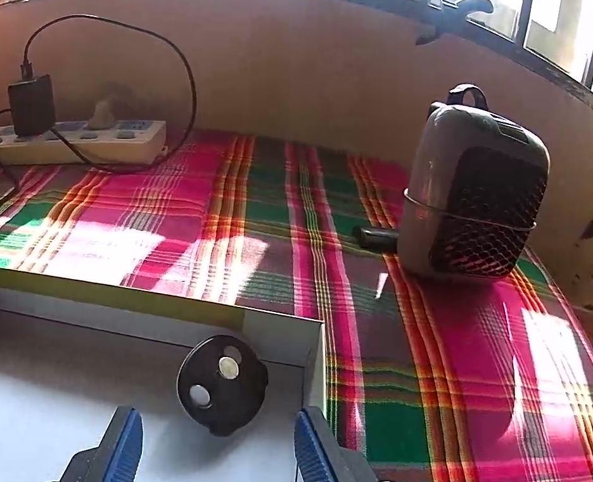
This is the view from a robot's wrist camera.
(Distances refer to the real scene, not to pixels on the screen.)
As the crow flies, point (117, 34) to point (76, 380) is 42.5 centimeters.
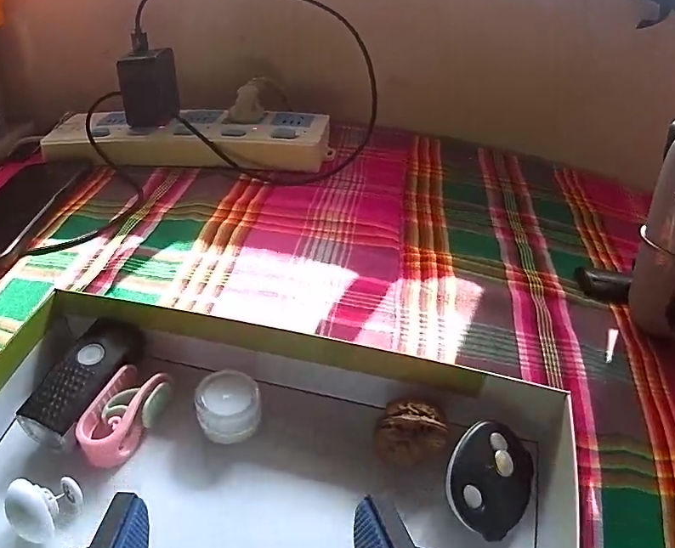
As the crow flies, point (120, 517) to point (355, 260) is 24.2 centimeters.
